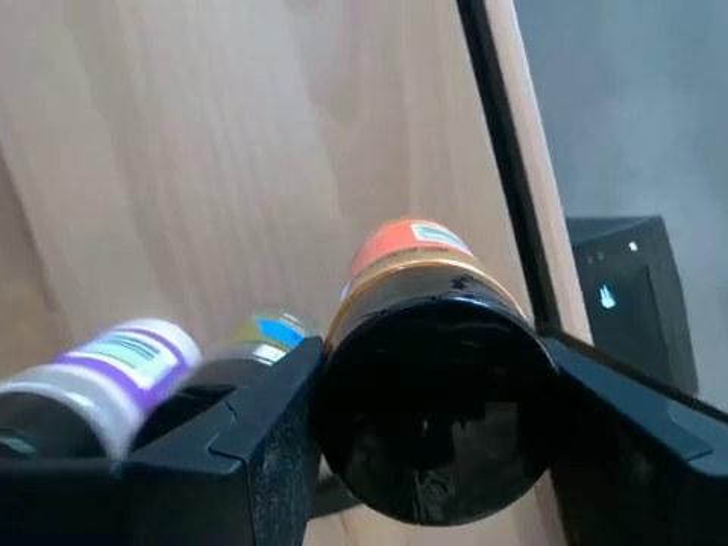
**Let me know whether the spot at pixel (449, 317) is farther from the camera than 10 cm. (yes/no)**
No.

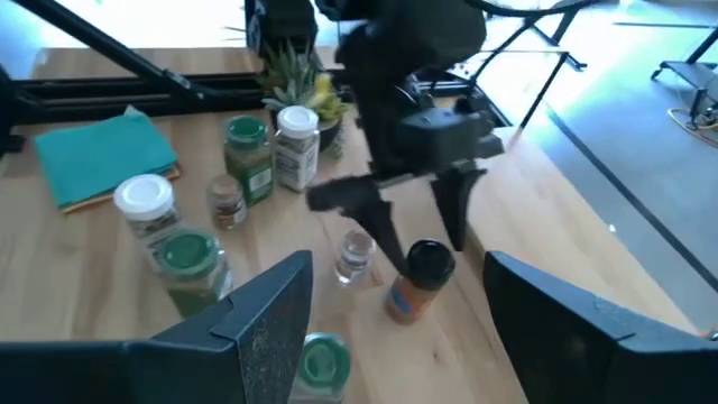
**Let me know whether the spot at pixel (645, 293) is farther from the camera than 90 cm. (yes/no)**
No.

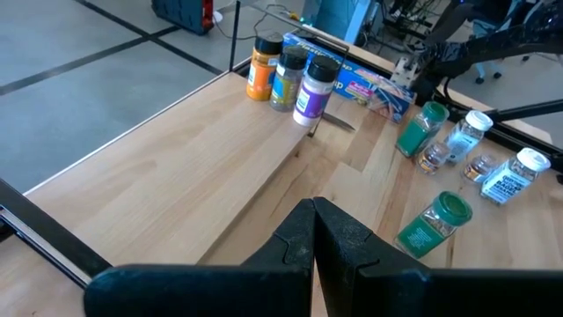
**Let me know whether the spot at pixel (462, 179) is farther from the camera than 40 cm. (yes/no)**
Yes.

